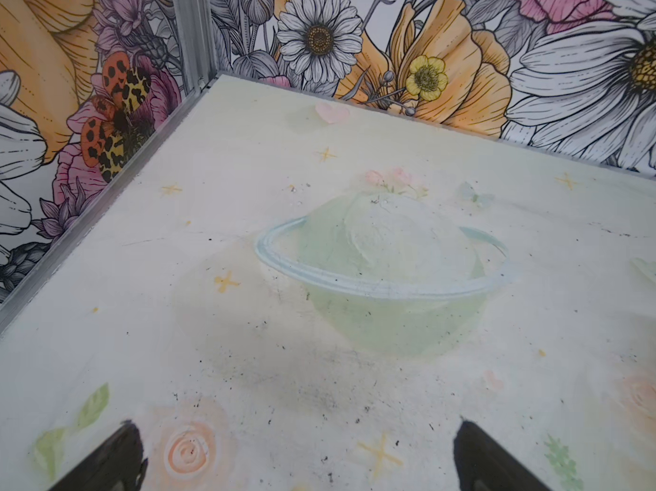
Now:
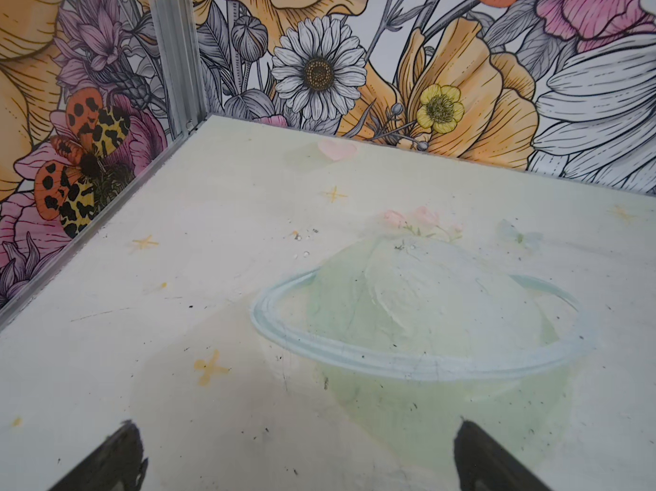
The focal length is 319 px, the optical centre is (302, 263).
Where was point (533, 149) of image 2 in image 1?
[506, 119]
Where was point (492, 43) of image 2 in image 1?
[474, 20]
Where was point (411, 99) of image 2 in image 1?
[401, 68]
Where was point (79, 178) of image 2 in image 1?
[112, 132]
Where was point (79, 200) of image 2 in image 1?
[112, 151]
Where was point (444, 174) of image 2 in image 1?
[423, 140]
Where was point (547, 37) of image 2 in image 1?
[521, 18]
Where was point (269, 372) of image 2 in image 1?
[267, 286]
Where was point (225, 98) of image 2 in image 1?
[234, 57]
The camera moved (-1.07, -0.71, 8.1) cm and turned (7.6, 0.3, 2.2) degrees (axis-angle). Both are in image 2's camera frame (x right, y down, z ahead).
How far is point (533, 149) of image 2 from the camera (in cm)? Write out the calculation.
Match in image 1: (506, 119)
Lens distortion: small, but non-square pixels can throw off triangulation
Estimated depth ≈ 42.9 cm
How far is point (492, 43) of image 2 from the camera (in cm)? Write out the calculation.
Match in image 1: (474, 20)
Lens distortion: small, but non-square pixels can throw off triangulation
Estimated depth ≈ 36.7 cm
